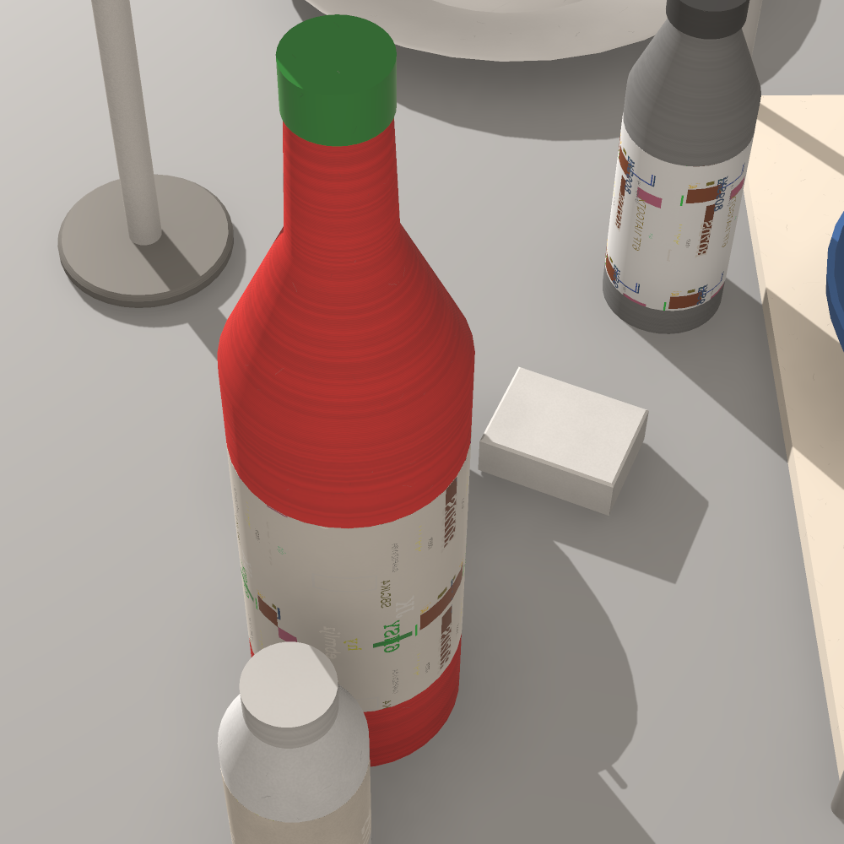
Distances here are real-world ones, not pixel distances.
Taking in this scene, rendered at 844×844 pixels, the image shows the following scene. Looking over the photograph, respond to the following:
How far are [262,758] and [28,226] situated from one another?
1.136 ft

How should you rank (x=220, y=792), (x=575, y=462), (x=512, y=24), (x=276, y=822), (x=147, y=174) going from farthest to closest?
1. (x=512, y=24)
2. (x=147, y=174)
3. (x=575, y=462)
4. (x=220, y=792)
5. (x=276, y=822)

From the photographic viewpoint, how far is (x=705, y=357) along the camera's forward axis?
81.4 centimetres

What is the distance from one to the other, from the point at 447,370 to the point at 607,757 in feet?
0.68

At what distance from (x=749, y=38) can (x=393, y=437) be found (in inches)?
15.46

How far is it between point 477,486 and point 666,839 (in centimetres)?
16.5

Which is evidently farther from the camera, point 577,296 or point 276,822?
point 577,296

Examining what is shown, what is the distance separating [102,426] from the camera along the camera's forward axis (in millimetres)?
788

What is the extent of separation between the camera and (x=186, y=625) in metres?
0.73

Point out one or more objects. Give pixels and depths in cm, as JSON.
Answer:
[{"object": "block", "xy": [563, 440], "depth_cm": 76.0}]

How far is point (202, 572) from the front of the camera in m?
0.74

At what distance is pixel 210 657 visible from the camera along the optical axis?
0.72 meters

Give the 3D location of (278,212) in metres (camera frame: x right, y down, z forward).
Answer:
(-0.064, -0.094, 0.864)

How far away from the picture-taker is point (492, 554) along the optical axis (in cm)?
75.1

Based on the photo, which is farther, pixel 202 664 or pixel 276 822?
pixel 202 664

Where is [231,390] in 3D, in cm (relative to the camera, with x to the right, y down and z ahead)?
(-5.5, -0.9, 55.8)

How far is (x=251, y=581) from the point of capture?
630mm

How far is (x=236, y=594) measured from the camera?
2.425ft
